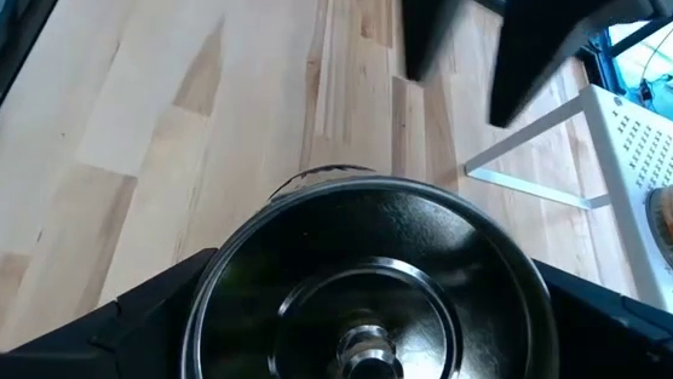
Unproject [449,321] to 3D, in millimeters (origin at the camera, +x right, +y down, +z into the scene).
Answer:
(23, 27, 80)

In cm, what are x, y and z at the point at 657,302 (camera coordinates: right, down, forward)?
(21.0, 7.4, 25.8)

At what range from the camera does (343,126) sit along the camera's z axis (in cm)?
39.4

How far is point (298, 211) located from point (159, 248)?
0.23m

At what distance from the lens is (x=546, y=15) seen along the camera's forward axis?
0.19 metres

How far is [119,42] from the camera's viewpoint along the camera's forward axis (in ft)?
1.03

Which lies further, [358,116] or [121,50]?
[358,116]

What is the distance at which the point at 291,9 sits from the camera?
1.385 ft

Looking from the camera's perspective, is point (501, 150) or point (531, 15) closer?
point (531, 15)

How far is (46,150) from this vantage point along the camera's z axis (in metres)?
0.26

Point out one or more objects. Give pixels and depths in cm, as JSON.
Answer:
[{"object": "squat silvery cup holder", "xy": [373, 298], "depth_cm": 7.8}]

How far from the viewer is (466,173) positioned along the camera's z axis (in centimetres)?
45.3

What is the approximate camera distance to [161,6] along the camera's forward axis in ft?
1.14

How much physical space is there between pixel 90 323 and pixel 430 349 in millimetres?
63

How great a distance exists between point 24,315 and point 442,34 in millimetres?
270

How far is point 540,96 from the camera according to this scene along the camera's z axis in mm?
595

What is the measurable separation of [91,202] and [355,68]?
0.29 metres

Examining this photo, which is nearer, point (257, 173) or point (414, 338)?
point (414, 338)
